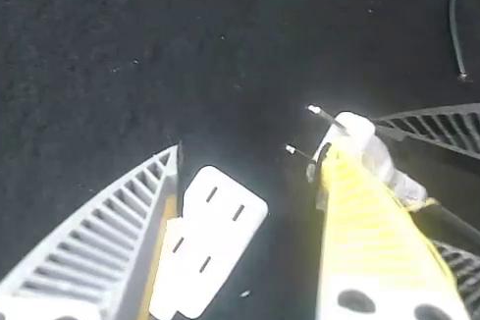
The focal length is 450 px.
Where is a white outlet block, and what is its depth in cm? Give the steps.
Pixel: (204, 243)
Opposite edges: (155, 316), (238, 184)
Span in the image = sqrt((238 - 155)^2 + (316 - 184)^2) = 156 px
Real span ≈ 5.7 cm
Distance from the camera = focal length * real span / span in the image = 450 * 5.7 / 156 = 16.4 cm
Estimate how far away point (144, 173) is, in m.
0.111
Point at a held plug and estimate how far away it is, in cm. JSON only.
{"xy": [355, 137], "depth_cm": 12.9}
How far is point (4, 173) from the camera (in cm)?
19.0
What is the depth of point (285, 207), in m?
0.186
